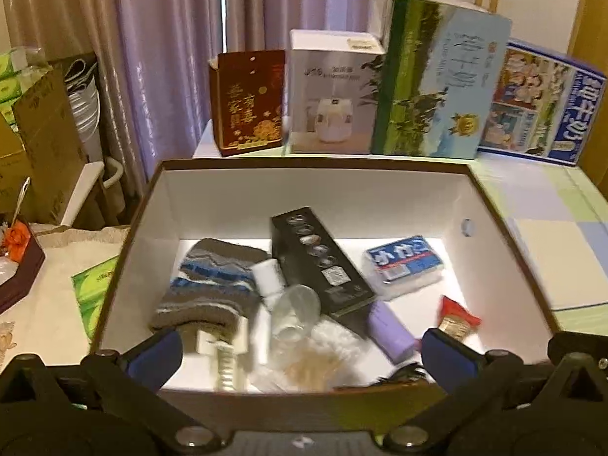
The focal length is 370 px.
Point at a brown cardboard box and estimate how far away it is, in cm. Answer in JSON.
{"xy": [45, 153], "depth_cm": 84.2}
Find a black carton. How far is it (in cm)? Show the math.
Pixel: (310, 257)
Edges: (276, 216), (367, 334)
Apparent span = √((367 - 276)² + (334 - 216)²) = 149 px
True span ≈ 14.1 cm
Depth = focal length × true span / apparent span = 370 × 14.1 / 149 = 35.0 cm
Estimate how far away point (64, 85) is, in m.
0.954
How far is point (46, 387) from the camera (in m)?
0.066
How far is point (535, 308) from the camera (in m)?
0.258
